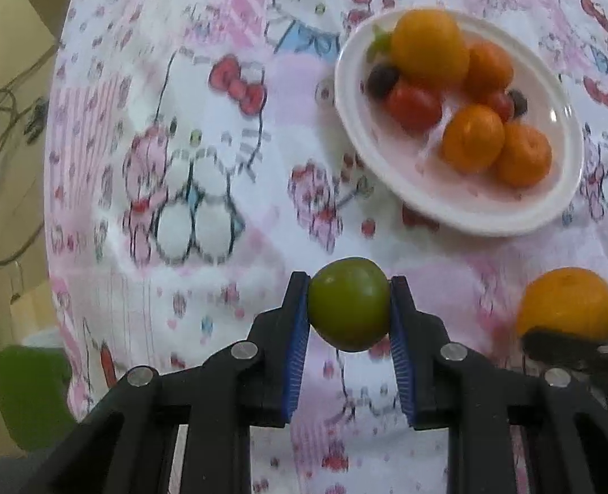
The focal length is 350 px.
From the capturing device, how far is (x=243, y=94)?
0.21 meters

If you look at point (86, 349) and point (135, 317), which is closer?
point (135, 317)

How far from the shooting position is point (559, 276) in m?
0.16

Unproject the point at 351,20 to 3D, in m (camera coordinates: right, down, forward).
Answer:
(0.035, -0.182, 0.238)

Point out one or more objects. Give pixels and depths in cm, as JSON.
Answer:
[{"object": "green fruit", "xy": [349, 302], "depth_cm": 10.8}]

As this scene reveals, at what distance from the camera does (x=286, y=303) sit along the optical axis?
0.343 feet

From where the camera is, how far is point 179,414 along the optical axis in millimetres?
72

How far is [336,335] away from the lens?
111 mm

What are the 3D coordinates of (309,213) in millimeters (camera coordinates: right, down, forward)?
(3, -19, 203)

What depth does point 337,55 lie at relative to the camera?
229mm

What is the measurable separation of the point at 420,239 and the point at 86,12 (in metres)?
0.34

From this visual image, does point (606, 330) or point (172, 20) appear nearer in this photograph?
point (606, 330)

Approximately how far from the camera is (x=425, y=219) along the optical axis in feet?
0.69

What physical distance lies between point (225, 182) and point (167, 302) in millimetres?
74

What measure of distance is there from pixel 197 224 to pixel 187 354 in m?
0.07

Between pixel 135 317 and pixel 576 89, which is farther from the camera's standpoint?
pixel 576 89

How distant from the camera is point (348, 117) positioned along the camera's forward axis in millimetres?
199

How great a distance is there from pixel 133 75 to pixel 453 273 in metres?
0.26
